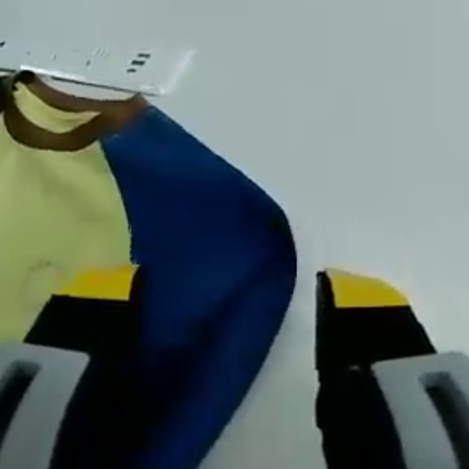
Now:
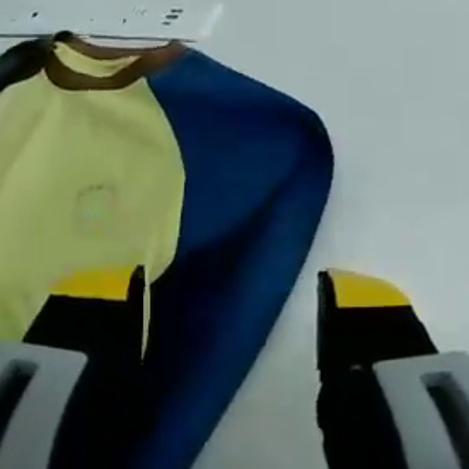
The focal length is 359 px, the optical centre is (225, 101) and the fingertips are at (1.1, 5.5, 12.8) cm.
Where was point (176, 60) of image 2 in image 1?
[135, 121]
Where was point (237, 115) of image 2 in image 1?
[195, 197]
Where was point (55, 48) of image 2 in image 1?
[15, 91]
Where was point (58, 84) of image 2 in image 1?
[14, 135]
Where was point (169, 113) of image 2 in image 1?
[122, 188]
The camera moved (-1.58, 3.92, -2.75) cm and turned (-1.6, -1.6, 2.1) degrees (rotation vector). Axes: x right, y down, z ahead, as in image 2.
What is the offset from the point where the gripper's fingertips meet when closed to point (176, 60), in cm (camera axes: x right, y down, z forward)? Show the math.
Same point in image 1: (135, 121)
Lens distortion: small
With the camera's turn undone = (135, 121) rotated by (1.6, 1.6, -2.1) degrees = (146, 114)
Parallax in y = 114 - 60 = 54 px
Pixels from centre = 114 - 101 = 13 px
Depth = (focal length * move down - pixels from centre * move ahead) / parallax = (359 * 3.92 - 13 * (-2.75)) / 54 = (1407.28 - (-35.75)) / 54 = 1443.03 / 54 = 26.7 cm
Right of the camera = (x - centre x) * depth / focal length = (176 - 225) * 26.7 / 359 = -3.6 cm
Down from the camera = (y - centre y) * depth / focal length = (60 - 101) * 26.7 / 359 = -3.0 cm
Offset = (right, down, depth) - fingertips = (-3.6, -3.0, 26.7) - (1.1, 5.5, 12.8) = (-4.7, -8.5, 13.9) cm
Is that point where the fingertips would close? no
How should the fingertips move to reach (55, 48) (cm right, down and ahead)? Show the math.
Same point in image 1: (15, 91)
Lens distortion: too large to triangulate
Depth: about 30.0 cm
Right of the camera: about -15.6 cm
Down from the camera: about -4.9 cm
Offset = (right, down, depth) - fingertips = (-15.6, -4.9, 30.0) - (1.1, 5.5, 12.8) = (-16.7, -10.4, 17.2) cm
Is that point where the fingertips would close? no
